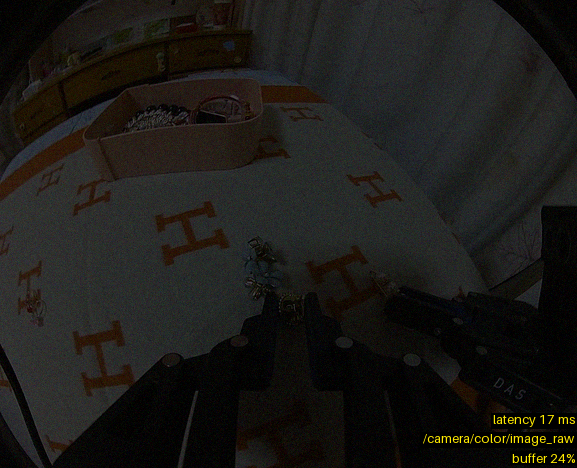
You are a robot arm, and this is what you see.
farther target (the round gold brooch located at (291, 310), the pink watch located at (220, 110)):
The pink watch.
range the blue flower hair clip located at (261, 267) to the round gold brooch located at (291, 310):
3.1 cm.
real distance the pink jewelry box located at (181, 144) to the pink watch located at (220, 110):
7.1 cm.
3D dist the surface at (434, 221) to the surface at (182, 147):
25.1 cm.
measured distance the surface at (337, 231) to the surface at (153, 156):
16.3 cm.
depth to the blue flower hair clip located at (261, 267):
13.0 cm.
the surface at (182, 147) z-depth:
14.9 cm.
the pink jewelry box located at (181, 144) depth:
14.7 cm.
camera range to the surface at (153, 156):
14.9 cm.
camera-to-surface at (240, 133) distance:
15.4 cm.
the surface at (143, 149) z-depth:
14.1 cm.
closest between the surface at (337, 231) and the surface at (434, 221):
The surface at (337, 231).
